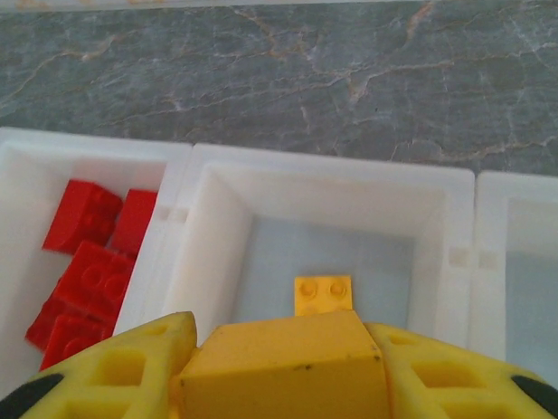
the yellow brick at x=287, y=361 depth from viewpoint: 64 mm
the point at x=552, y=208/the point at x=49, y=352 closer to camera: The point at x=552, y=208
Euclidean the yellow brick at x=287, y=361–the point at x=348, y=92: 220 mm
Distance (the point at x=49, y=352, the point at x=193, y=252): 103 mm
